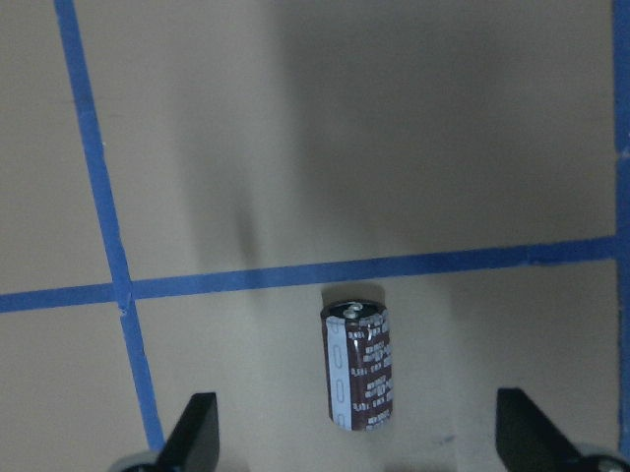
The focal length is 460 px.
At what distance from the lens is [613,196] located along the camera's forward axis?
0.199 meters

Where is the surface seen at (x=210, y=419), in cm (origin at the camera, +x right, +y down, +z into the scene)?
(-3.3, 5.5, 13.6)

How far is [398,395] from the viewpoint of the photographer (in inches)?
8.95

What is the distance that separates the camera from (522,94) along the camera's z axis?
19.5 centimetres

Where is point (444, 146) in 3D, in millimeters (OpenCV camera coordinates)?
(56, -40, 203)

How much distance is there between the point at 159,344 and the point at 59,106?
12.8 cm

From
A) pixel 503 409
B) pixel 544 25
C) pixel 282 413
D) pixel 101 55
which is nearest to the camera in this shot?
pixel 503 409

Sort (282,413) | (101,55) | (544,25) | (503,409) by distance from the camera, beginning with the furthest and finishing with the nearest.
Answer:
(282,413), (101,55), (544,25), (503,409)

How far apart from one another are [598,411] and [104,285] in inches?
9.91

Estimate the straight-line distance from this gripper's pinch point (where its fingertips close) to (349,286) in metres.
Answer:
0.068

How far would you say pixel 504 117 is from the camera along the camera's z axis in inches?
7.77

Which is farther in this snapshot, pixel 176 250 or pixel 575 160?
pixel 176 250

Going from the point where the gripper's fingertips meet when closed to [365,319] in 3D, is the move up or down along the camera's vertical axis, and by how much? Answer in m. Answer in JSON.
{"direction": "up", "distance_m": 0.020}

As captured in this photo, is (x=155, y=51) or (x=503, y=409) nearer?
(x=503, y=409)

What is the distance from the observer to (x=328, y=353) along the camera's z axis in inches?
8.66

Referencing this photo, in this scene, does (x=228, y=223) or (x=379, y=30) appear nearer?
(x=379, y=30)

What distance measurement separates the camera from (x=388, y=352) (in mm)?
218

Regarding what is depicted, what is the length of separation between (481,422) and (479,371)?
1.08 inches

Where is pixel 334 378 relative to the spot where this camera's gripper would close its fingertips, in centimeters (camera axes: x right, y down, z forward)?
(-0.5, 1.1, 6.0)

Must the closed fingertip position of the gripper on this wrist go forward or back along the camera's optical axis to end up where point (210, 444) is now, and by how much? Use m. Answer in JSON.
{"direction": "back", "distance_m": 0.025}

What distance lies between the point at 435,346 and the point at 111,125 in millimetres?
188

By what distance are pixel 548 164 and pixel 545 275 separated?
5.1 centimetres

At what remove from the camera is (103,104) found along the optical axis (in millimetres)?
216

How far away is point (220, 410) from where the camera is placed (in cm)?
23.9

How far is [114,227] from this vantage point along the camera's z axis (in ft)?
0.746

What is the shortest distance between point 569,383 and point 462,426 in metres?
0.055

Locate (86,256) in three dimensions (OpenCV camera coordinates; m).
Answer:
(-0.119, 0.011, 0.232)
